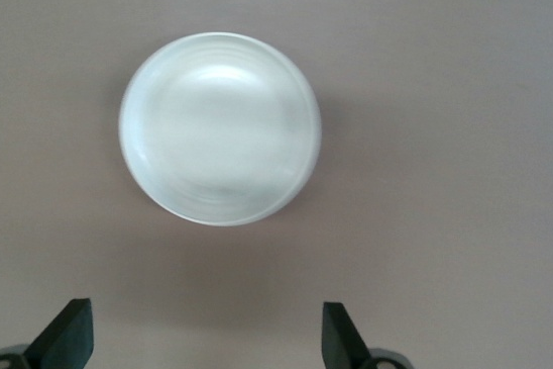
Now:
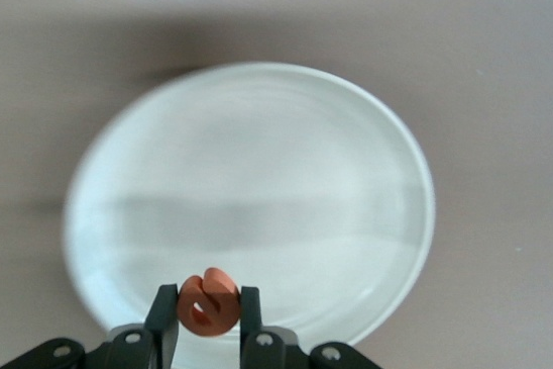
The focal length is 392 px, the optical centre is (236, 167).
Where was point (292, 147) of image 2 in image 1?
[245, 85]
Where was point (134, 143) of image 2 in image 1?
[164, 67]
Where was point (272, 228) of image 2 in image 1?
[230, 132]
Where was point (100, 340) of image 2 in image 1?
[123, 189]
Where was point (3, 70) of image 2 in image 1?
[108, 22]
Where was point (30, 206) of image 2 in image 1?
[104, 97]
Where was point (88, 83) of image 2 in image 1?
[147, 35]
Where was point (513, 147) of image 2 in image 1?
[373, 108]
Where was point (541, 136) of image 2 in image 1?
[390, 104]
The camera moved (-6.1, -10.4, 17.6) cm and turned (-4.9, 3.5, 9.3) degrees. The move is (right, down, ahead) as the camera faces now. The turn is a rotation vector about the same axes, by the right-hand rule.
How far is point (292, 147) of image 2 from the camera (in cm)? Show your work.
Same point in image 1: (245, 85)
Lens distortion: small
Without the rotation = (245, 85) rotated by (4.9, -3.5, -9.3) degrees = (205, 51)
Shift in y = 51 - 147 = -96 px
Pixels from centre = 51 - 167 = -116 px
Depth = (focal length * move down - pixels from centre * move ahead) / shift = (392 * (-10.4) - (-116) * 17.6) / (-96) = (-4076.8 - (-2041.6)) / (-96) = -2035.2 / (-96) = 21.2 cm
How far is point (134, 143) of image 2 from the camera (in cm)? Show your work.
Same point in image 1: (164, 67)
Lens distortion: small
Without the rotation = (164, 67) rotated by (4.9, -3.5, -9.3) degrees = (118, 44)
Shift in y = 44 - 143 = -99 px
Pixels from centre = 44 - 167 = -123 px
Depth = (focal length * move down - pixels from centre * move ahead) / shift = (392 * (-10.4) - (-123) * 17.6) / (-99) = (-4076.8 - (-2164.8)) / (-99) = -1912 / (-99) = 19.3 cm
